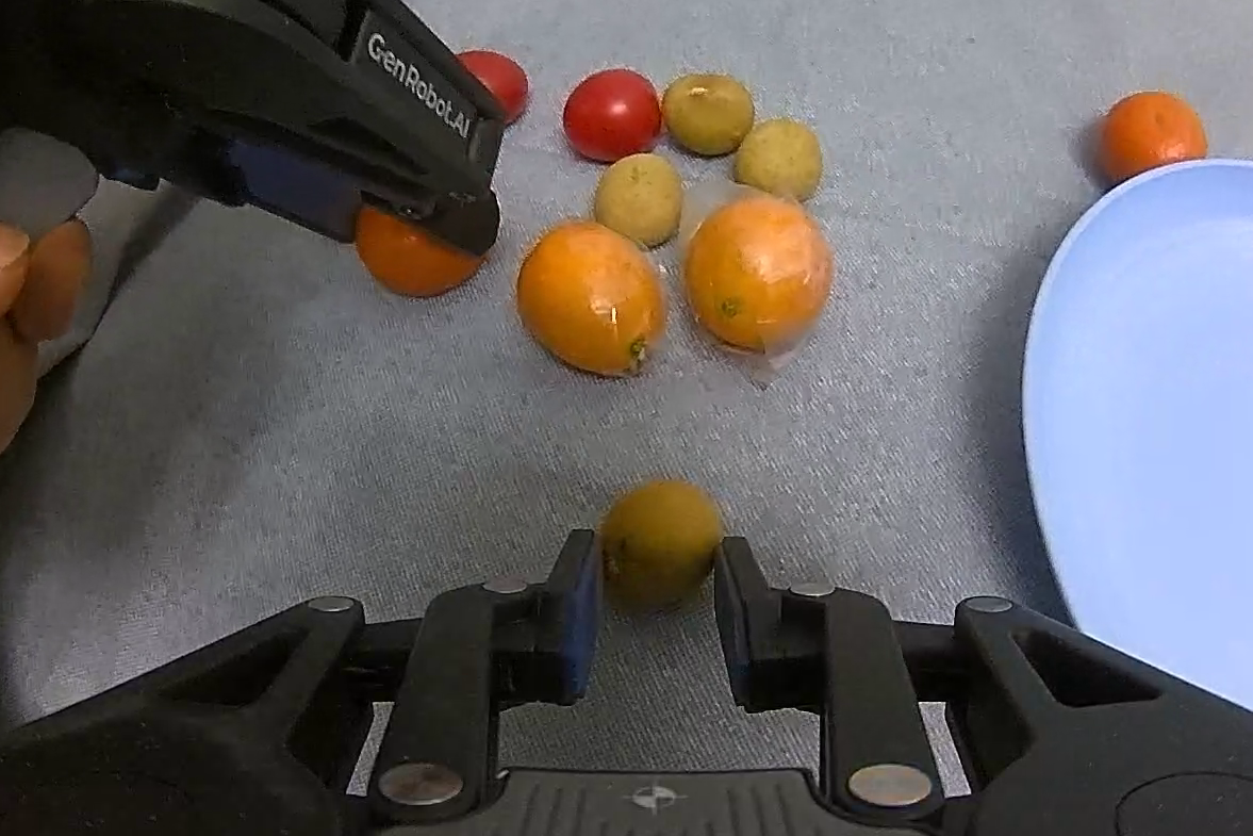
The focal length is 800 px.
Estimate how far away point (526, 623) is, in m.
0.10
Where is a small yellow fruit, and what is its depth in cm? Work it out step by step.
Position in the image: (779, 160)
Edge pixels: (740, 146), (820, 167)
Apparent size = √((820 − 740)² + (167 − 146)²) = 83 px
True size ≈ 2.5 cm
Depth = focal length × true size / apparent size = 800 × 2.5 / 83 = 24.1 cm
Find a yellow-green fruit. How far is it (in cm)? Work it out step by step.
Position in the image: (708, 112)
Edge pixels: (663, 115), (754, 115)
Apparent size = 754 − 663 = 91 px
True size ≈ 2.9 cm
Depth = focal length × true size / apparent size = 800 × 2.9 / 91 = 25.5 cm
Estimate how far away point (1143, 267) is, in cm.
20.0
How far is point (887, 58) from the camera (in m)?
0.27
